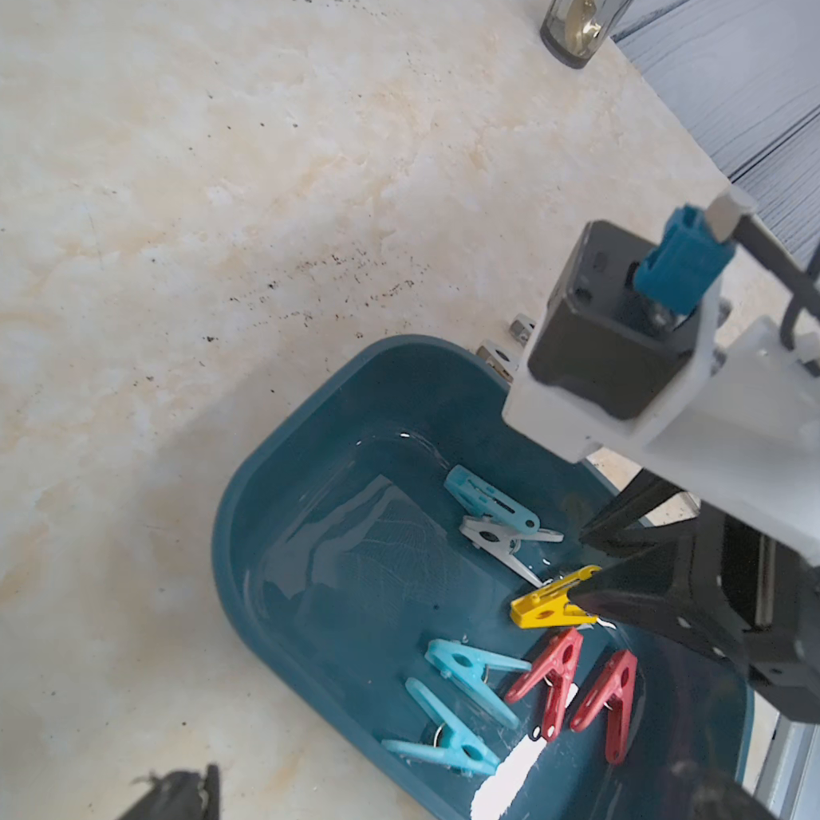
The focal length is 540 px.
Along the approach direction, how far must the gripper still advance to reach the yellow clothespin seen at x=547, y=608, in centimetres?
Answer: About 15.8 centimetres, forward only.
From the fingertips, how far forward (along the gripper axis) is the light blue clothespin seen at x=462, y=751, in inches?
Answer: Roughly 3.9 inches ahead of the tips.
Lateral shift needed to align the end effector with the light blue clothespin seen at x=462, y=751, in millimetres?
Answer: 16 millimetres right, roughly.
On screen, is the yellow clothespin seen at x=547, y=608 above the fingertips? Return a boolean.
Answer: True.
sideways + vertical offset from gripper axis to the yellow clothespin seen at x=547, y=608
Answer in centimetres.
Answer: Shift 6.3 centimetres right and 9.5 centimetres down.
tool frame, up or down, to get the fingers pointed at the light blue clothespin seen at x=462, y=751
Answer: You'd move down.
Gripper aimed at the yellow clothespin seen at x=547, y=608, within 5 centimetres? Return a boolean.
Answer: False
